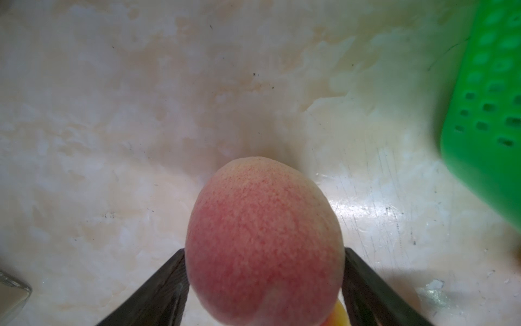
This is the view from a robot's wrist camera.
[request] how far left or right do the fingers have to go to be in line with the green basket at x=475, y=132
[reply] From here, 9.6 cm to the right.
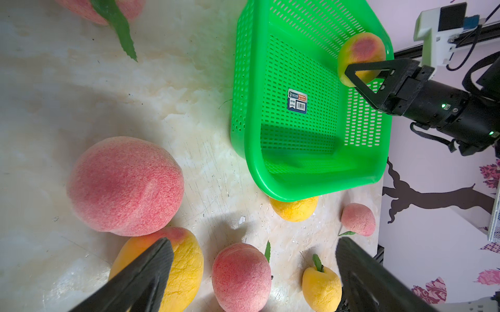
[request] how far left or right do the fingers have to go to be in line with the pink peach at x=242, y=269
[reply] From here, 1.1 cm to the left.
